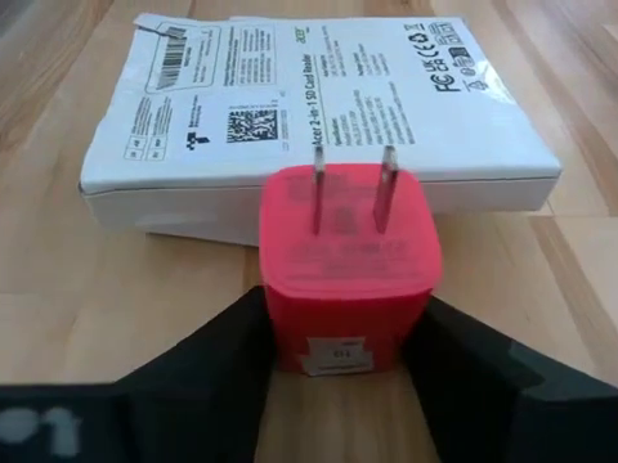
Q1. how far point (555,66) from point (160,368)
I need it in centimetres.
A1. Approximately 16.9 centimetres.

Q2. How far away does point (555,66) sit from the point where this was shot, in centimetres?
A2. Approximately 15.6 centimetres.

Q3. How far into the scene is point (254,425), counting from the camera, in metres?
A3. Approximately 0.082 metres.

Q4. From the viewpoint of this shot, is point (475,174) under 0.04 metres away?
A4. No.

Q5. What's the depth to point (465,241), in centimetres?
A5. Approximately 10.9 centimetres.

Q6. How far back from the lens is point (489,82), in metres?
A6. Approximately 0.111 metres.

